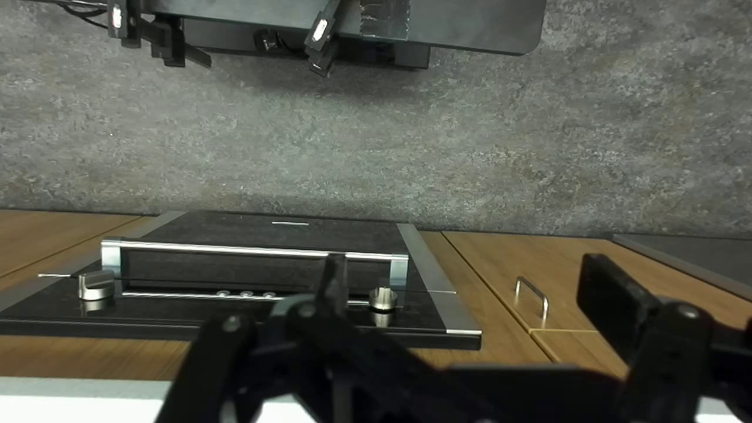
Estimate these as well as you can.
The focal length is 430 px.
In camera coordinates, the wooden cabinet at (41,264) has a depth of 70cm.
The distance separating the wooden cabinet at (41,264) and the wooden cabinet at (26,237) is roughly 21cm.
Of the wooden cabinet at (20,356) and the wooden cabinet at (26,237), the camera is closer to the wooden cabinet at (20,356).
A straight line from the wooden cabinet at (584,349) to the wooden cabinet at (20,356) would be 63cm long.
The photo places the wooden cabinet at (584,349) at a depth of 53cm.
